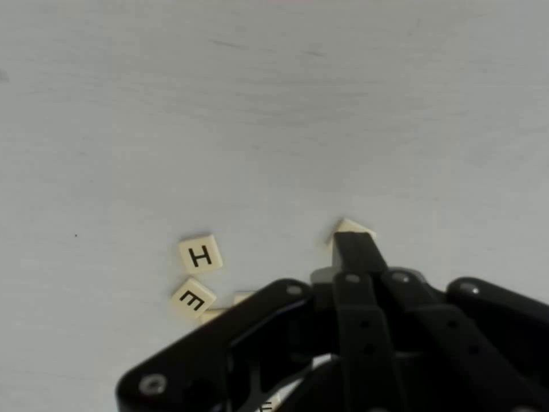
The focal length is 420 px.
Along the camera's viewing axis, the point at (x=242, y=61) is 17.6cm out.
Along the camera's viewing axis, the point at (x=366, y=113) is 18.4cm out.
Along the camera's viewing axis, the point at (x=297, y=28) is 17.1cm out.
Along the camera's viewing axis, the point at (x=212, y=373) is 8.9cm out.
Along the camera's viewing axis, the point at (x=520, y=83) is 17.8cm out.
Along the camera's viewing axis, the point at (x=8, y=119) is 18.8cm out.
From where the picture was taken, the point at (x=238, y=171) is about 19.6cm away.
